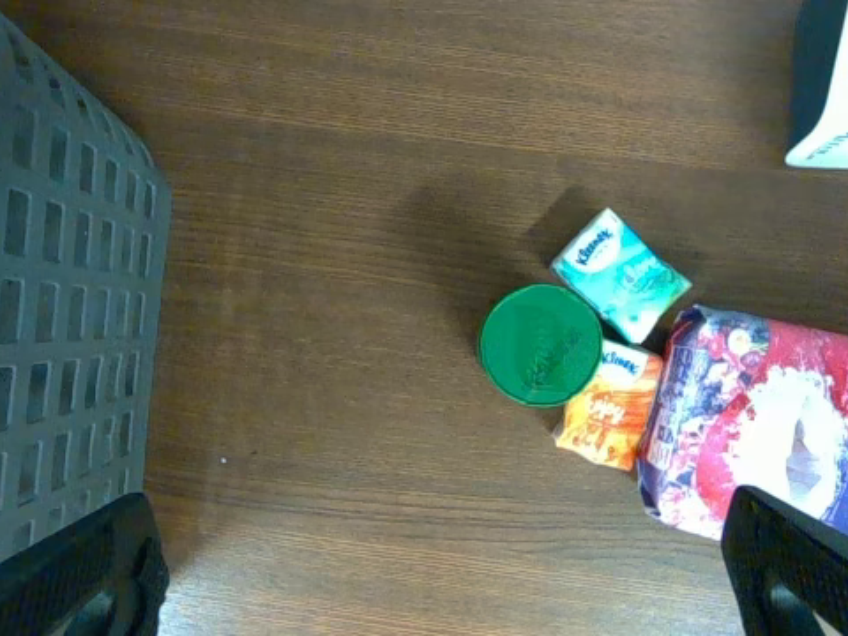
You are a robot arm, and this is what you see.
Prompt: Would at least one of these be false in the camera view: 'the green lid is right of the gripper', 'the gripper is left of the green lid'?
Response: No.

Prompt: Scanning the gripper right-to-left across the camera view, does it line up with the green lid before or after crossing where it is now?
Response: Before.

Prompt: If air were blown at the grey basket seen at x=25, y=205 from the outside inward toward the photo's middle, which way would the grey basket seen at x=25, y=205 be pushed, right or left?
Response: Right.

